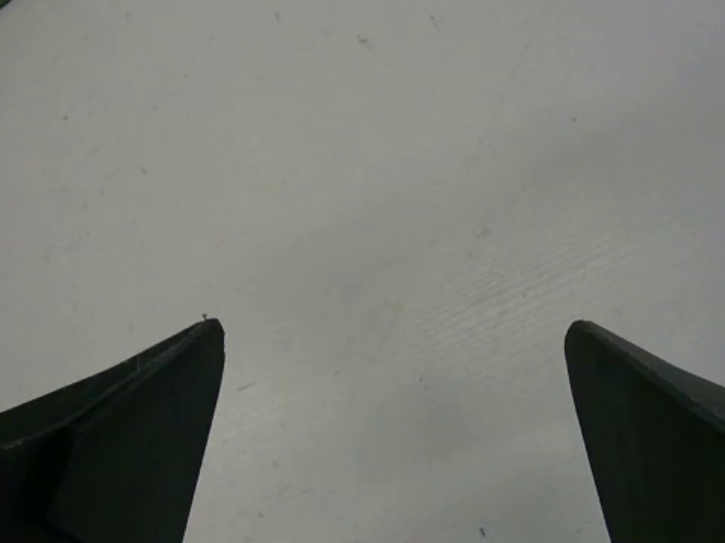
**Question:** Taking 0.05 meters as the threshold, is the point at <668, 389> beyond it from the camera? Write 1 for yes and 0 for no.
**Answer:** 1

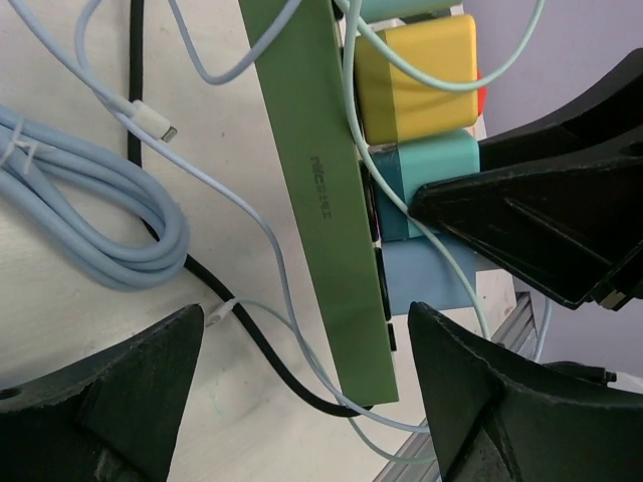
**Question:** Taking 0.09 meters as the threshold, is the point at <32, 283> beyond it from the camera? Write 1 for yes and 0 for no.
**Answer:** 1

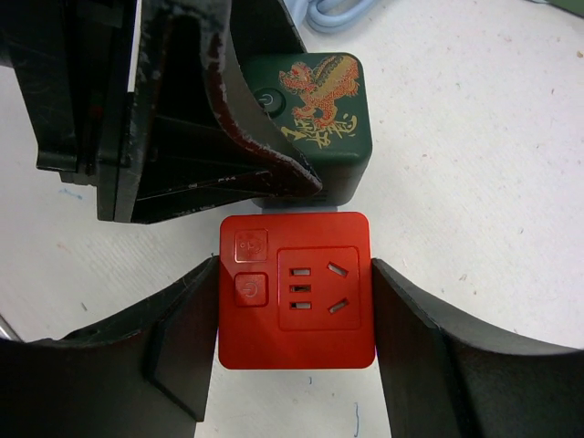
**Question:** Taking 0.1 meters as the threshold, is the point at <414, 91> beyond it from the camera? Write 1 for yes and 0 for no.
**Answer:** 1

